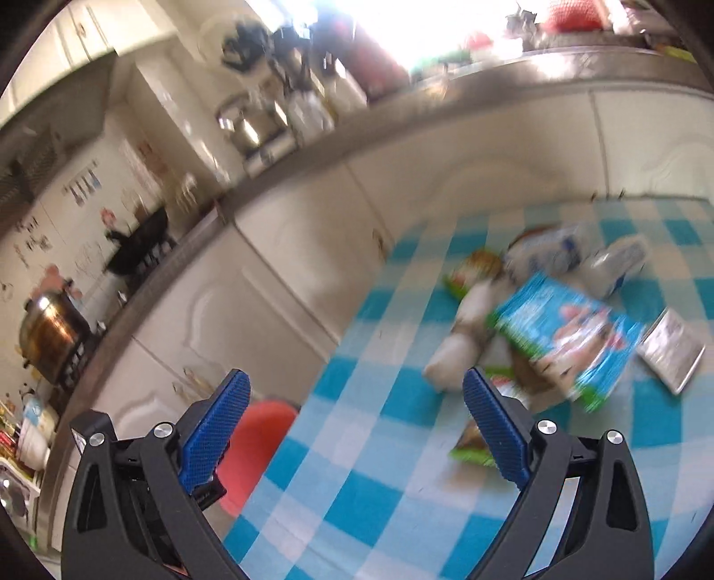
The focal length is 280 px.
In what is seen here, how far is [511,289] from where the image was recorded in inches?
9.90

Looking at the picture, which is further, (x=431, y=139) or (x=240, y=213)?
(x=240, y=213)

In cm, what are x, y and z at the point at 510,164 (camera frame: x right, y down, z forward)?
(21.7, -18.7, 31.8)

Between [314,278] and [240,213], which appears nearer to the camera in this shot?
[240,213]

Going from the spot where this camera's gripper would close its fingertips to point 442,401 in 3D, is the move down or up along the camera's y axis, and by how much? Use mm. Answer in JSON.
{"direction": "down", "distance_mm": 55}

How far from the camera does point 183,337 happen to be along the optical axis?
1.894ft

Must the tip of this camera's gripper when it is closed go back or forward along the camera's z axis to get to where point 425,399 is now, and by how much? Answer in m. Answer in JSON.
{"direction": "forward", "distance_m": 0.099}

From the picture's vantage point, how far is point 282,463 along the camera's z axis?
0.800ft

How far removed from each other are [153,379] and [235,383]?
620 mm

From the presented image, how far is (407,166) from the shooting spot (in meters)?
0.397

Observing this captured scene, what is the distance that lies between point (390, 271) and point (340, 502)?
319 mm

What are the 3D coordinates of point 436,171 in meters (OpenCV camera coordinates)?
(0.120, -0.191, 0.382)

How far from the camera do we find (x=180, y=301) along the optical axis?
57.8 centimetres

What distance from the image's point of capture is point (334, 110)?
1.780ft

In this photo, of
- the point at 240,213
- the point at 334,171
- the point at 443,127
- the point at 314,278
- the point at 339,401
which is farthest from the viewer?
the point at 314,278

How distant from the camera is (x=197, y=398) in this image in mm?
584

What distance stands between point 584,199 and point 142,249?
1034mm

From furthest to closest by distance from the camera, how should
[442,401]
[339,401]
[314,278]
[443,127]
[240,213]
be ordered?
[314,278] > [240,213] > [443,127] > [339,401] > [442,401]

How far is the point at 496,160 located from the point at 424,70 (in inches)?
22.70

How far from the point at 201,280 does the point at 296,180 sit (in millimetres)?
360

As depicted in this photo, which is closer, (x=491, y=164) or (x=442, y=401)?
(x=442, y=401)

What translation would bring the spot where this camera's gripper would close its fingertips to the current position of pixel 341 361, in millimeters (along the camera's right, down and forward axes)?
(-22, 41, 191)

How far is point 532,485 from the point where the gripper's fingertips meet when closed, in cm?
9.5

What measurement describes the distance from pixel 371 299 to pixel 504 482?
28.9cm

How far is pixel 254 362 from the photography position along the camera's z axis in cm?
73.1

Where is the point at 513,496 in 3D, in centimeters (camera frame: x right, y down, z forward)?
(10.5, 13.7, 12.7)

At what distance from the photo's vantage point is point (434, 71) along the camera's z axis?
0.602 meters
